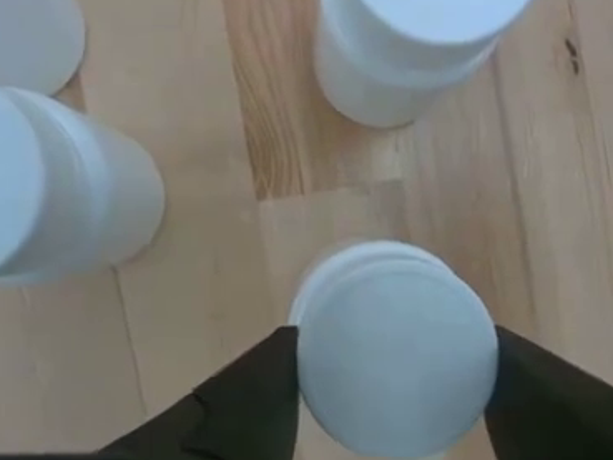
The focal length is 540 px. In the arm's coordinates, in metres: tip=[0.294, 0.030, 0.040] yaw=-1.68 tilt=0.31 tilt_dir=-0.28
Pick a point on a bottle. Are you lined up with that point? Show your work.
Bottle: pixel (397, 347)
Where the gripper would land: (389, 348)
Offset right in the picture ≈ 0.000 m
Offset up in the picture ≈ 0.003 m
Picture right, in the arm's axes = (cos(yaw), sin(yaw)) = (cos(-1.68), sin(-1.68)) = (-0.109, -0.994)
Picture up, in the arm's axes = (-sin(yaw), cos(yaw)) = (0.994, -0.109)
Move = offset right × picture right + offset up × picture up = 0.000 × (-0.109, -0.994) + 0.003 × (0.994, -0.109) = (0.003, 0.000) m
New position = tip + move = (0.294, 0.030) + (0.003, 0.000) = (0.297, 0.030) m
Distance to move = √(0.003² + 0.000²) = 0.003 m
Lined up (within 0.02 m)? 0.003 < 0.02, so yes
